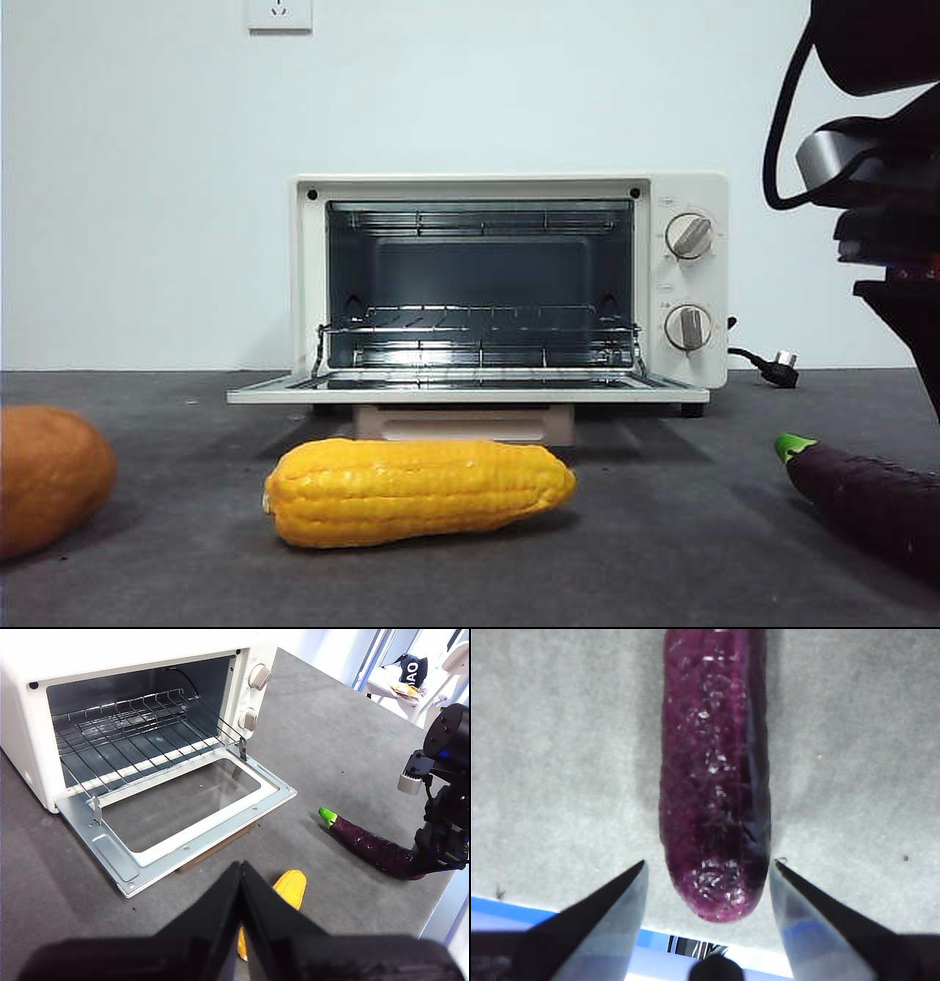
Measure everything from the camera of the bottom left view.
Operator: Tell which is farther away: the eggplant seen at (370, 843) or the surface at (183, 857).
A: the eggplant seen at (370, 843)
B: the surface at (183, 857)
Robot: A
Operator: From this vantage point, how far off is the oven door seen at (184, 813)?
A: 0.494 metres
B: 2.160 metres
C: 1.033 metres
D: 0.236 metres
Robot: A
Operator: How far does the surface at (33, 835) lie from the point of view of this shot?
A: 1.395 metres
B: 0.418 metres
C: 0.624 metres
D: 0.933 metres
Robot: B
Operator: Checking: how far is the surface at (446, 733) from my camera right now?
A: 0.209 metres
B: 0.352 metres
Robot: B
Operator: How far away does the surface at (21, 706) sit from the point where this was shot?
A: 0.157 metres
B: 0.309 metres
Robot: B
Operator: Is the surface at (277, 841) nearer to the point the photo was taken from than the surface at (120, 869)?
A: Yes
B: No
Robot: B
